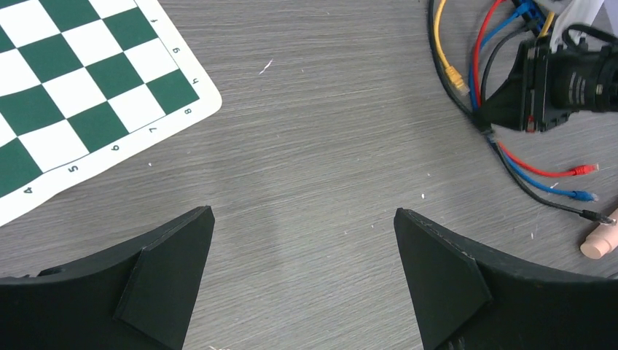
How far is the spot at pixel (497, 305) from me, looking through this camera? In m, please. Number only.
0.071
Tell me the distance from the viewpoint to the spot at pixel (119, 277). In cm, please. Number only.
7.6
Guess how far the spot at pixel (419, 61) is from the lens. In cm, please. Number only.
42.1
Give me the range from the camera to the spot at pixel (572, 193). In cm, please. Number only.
46.9
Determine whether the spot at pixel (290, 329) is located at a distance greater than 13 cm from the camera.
Yes
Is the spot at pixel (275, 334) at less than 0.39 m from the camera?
Yes
